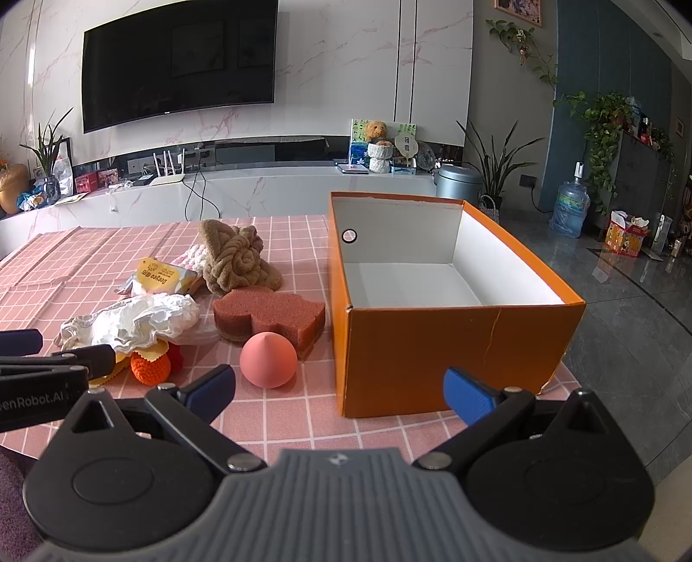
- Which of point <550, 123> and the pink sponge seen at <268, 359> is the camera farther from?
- point <550, 123>
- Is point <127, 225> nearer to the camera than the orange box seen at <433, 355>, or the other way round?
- the orange box seen at <433, 355>
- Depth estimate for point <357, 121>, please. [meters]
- 1.66 m
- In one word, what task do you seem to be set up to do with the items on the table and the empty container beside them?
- Packing
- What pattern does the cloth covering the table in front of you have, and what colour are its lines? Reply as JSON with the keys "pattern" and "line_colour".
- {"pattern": "grid", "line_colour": "white"}
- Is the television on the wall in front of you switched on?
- No, its screen is dark.
